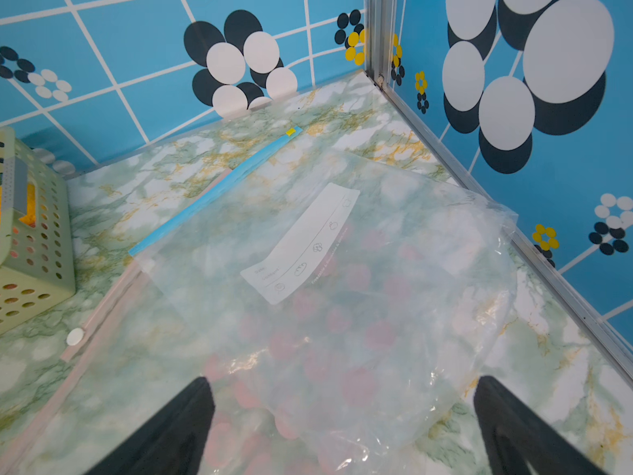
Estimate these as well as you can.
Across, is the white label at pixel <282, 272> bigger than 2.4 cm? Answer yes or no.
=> yes
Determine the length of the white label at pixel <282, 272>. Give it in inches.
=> 6.6 in end to end.
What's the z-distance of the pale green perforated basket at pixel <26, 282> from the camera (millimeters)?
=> 262 mm or so.
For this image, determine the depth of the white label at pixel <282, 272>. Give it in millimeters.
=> Maybe 303 mm.
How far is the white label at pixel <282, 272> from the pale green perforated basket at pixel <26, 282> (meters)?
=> My estimate is 0.244 m.
